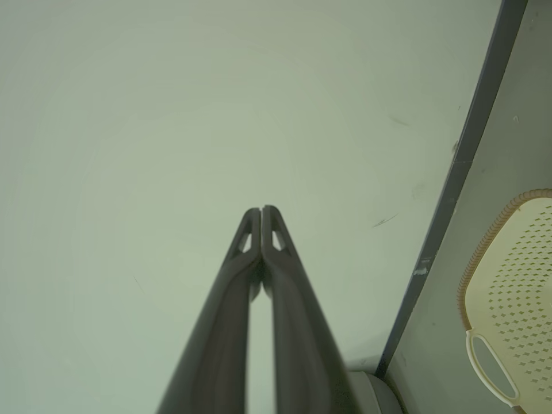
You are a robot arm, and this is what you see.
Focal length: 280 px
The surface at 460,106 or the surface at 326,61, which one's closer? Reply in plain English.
In the comparison between the surface at 326,61 and the surface at 460,106, the closer to the camera is the surface at 326,61.
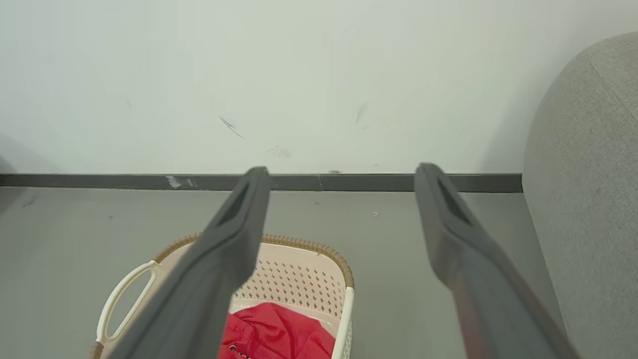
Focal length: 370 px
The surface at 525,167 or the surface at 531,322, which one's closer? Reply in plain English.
In the comparison between the surface at 531,322 and the surface at 525,167, the closer to the camera is the surface at 531,322.
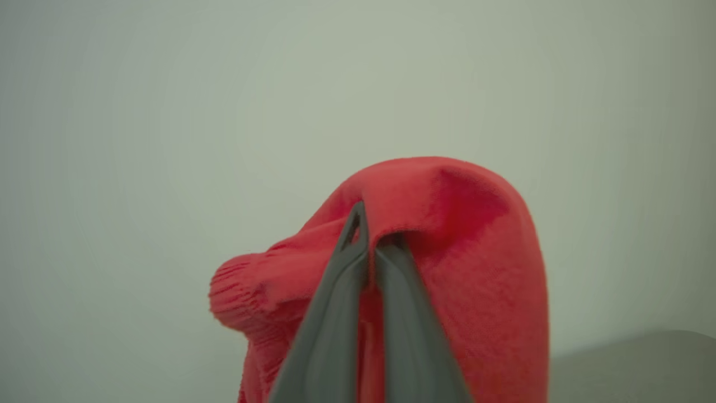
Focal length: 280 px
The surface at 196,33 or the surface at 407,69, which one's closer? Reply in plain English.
In the comparison between the surface at 407,69 and the surface at 196,33, the closer to the camera is the surface at 196,33.
